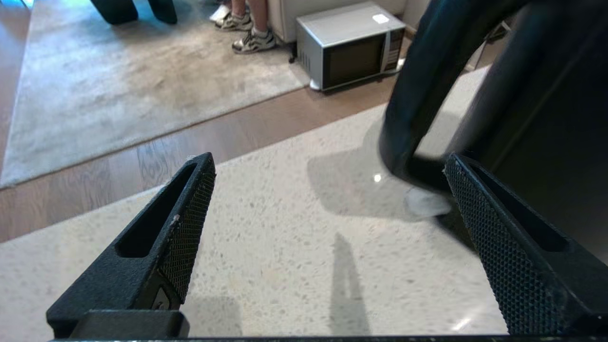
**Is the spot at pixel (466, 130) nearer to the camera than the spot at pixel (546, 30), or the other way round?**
spot at pixel (546, 30)

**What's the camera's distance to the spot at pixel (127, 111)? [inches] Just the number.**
62.5

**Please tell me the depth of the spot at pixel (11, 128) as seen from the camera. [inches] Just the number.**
60.4

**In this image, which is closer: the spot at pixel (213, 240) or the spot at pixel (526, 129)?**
spot at pixel (526, 129)

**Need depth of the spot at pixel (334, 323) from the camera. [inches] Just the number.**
7.5

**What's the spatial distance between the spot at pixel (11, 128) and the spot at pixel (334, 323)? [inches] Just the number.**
81.4

